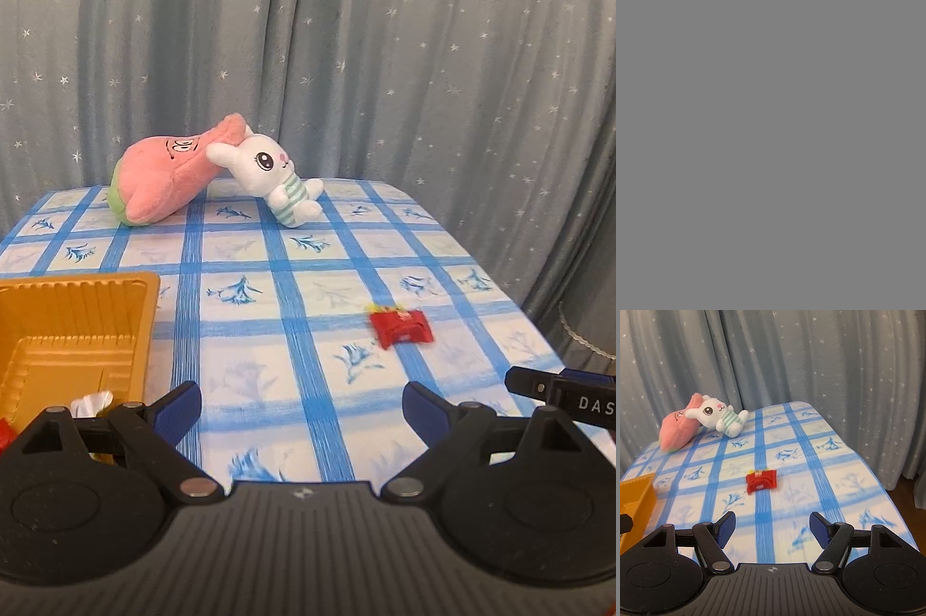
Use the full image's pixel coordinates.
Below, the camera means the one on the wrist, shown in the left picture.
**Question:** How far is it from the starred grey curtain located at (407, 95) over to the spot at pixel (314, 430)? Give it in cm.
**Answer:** Roughly 76.0 cm.

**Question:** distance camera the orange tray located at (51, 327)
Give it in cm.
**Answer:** Roughly 31.0 cm.

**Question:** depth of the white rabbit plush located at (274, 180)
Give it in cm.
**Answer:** Roughly 48.1 cm.

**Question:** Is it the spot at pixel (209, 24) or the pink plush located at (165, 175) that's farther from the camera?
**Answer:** The spot at pixel (209, 24).

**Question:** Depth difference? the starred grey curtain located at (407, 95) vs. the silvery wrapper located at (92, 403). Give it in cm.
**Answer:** Roughly 44.7 cm.

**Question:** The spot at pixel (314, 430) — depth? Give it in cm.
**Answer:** Roughly 29.4 cm.

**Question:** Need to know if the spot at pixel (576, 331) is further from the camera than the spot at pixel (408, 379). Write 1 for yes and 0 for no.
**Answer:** 1

